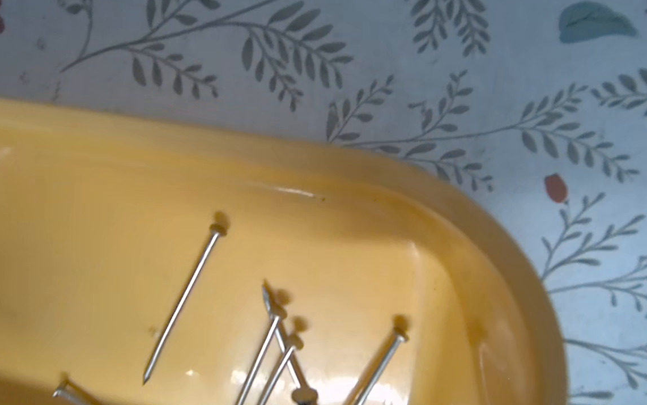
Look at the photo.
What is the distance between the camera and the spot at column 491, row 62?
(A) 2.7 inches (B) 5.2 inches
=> B
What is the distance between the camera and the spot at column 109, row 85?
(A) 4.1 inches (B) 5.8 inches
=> B
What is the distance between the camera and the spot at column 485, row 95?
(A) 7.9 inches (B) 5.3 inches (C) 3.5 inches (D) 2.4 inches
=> B
